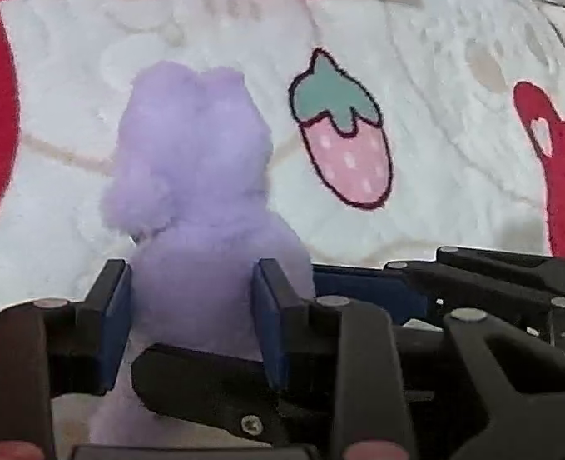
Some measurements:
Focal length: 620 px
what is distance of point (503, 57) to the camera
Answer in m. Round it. around 0.43 meters
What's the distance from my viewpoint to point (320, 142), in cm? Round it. around 30 centimeters
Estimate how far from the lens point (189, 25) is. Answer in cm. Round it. around 26 centimeters
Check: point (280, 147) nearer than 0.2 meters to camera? no
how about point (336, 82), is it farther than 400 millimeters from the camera no
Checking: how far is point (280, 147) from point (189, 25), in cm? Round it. around 7 centimeters
